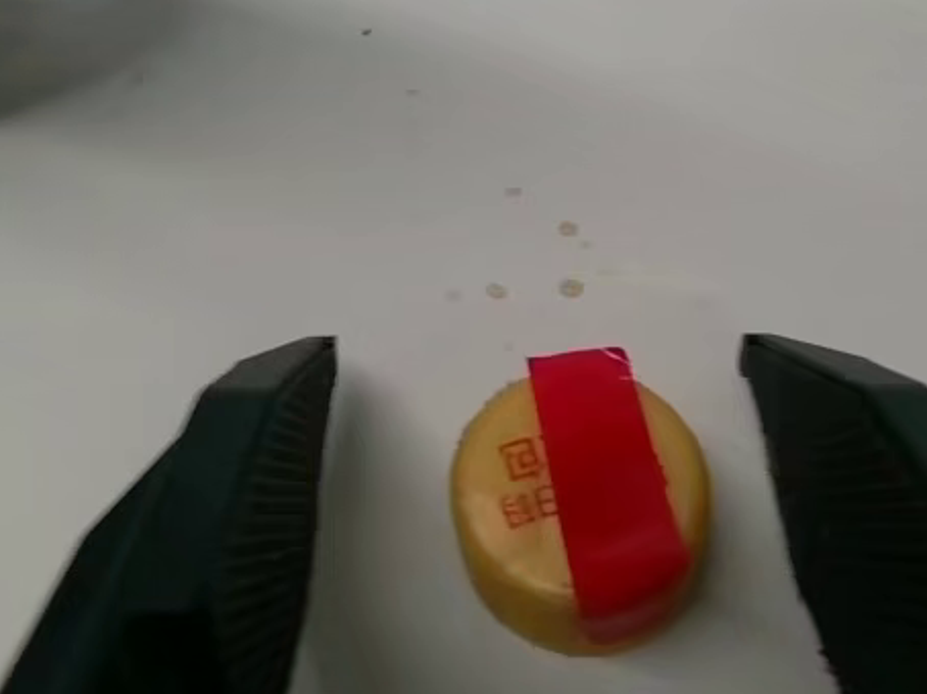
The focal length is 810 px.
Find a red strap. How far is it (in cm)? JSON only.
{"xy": [625, 550], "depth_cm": 8.5}
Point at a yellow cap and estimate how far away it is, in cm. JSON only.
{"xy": [503, 501], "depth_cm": 9.1}
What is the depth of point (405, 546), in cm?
10.1
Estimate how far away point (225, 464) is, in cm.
7.0
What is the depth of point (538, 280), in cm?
12.8
